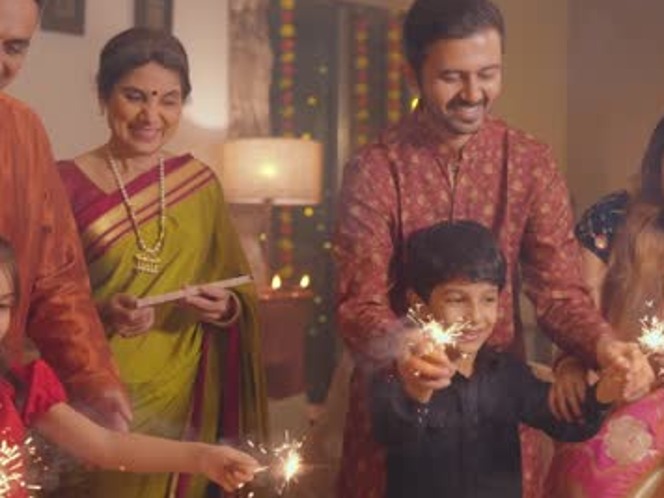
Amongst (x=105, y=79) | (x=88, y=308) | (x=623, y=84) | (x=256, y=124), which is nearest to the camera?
(x=88, y=308)

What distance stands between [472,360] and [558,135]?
6.99 meters

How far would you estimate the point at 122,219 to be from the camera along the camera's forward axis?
255 centimetres

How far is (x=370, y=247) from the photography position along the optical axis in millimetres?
2458

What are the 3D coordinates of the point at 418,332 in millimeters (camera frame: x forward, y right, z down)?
(2339, 138, 134)

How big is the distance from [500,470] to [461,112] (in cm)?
60

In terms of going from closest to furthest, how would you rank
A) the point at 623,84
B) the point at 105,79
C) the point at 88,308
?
the point at 88,308, the point at 105,79, the point at 623,84

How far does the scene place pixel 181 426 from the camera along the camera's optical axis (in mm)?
2578

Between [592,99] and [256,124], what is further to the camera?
[592,99]

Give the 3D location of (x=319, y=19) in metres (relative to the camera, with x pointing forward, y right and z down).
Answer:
(7.50, -0.06, -1.16)

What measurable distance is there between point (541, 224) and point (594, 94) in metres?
6.83

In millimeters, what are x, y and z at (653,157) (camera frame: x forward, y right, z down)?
(2837, 612, -173)

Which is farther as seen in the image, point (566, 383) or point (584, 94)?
point (584, 94)

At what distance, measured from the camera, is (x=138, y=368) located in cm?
252

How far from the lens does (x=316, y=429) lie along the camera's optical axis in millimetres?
3962

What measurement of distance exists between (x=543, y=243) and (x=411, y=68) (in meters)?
0.39

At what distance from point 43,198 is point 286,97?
17.1 ft

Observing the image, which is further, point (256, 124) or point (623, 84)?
point (623, 84)

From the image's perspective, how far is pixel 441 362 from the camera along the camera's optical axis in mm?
2164

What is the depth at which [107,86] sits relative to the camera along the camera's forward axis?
8.28 feet

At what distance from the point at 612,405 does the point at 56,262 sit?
96cm

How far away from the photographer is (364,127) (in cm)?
778

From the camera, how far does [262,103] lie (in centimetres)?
674
